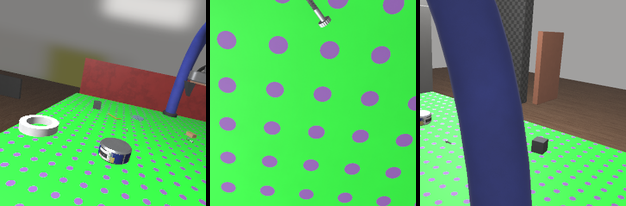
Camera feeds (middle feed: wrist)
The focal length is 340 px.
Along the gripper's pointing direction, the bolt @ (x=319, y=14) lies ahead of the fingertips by 166 mm.
